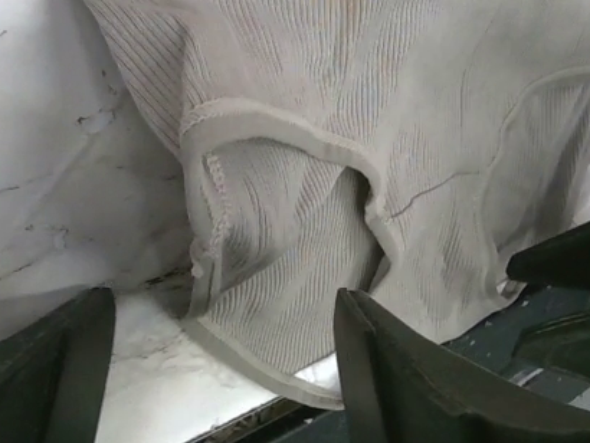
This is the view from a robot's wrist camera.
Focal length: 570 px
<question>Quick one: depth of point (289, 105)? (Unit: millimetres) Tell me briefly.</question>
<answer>151mm from the camera.</answer>
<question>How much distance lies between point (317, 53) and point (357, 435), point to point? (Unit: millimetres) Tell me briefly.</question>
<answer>~102mm</answer>
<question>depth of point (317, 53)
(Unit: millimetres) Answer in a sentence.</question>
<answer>I'd estimate 162mm.</answer>
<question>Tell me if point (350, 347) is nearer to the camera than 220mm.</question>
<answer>Yes</answer>
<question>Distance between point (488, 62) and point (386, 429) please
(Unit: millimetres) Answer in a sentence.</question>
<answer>My estimate is 163mm.</answer>
